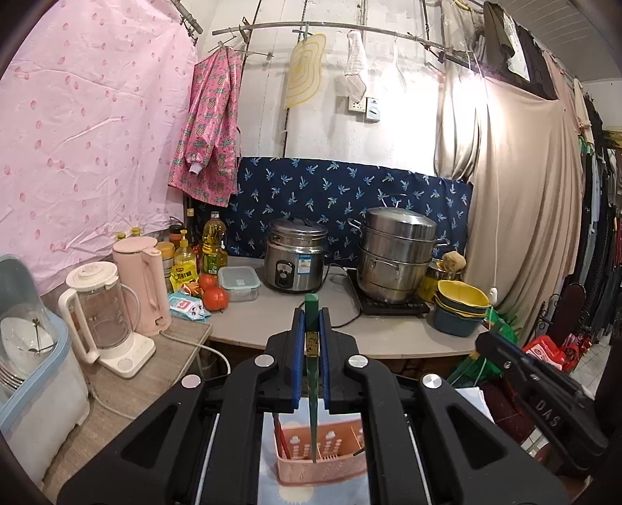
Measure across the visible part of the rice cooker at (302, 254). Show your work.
Actual size ~ 22.2 cm
Edges: (266, 251), (323, 257)
Size in pixels = sqrt((323 - 266)**2 + (257 - 251)**2) = 57 px
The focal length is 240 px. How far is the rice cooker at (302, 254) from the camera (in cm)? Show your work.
Depth = focal length * actual size / size in pixels = 240 * 22.2 / 57 = 93.5 cm
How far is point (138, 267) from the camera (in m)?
0.457
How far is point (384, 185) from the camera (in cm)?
106.2
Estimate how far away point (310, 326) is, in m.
0.117
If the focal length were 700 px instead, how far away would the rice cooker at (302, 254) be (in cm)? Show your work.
Depth = focal length * actual size / size in pixels = 700 * 22.2 / 57 = 272.6 cm
